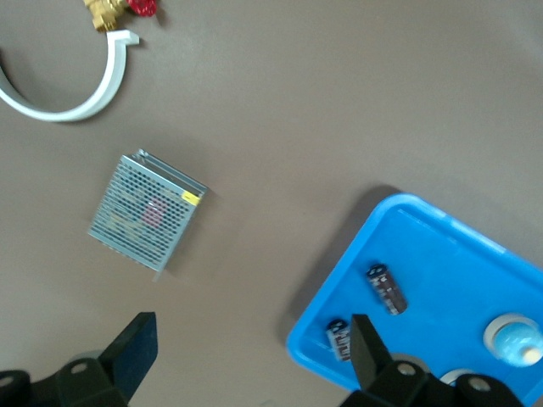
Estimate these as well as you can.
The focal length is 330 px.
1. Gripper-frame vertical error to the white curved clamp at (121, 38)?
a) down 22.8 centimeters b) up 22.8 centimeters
b
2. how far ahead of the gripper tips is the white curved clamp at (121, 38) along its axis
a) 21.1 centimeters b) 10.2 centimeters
a
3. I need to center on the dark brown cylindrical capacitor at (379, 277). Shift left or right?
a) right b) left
a
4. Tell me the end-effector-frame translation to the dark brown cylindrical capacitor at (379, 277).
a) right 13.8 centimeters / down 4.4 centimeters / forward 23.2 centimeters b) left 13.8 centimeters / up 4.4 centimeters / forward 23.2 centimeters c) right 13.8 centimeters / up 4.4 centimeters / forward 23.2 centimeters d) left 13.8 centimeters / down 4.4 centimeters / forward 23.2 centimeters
a
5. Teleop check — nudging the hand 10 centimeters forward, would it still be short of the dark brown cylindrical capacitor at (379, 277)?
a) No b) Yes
b
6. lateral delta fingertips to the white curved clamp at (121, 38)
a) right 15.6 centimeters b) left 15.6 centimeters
b
